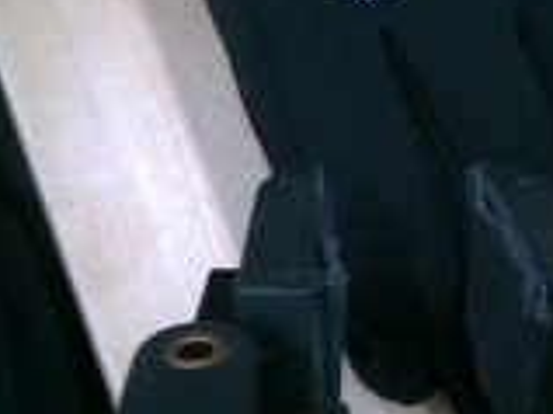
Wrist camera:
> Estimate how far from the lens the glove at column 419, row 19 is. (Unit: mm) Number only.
159
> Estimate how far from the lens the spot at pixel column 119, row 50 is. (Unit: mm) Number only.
198
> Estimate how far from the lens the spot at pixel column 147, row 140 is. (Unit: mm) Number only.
187
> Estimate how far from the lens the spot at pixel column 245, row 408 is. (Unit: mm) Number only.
63
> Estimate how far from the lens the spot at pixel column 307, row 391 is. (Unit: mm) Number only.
77
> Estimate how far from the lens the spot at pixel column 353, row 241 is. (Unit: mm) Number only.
149
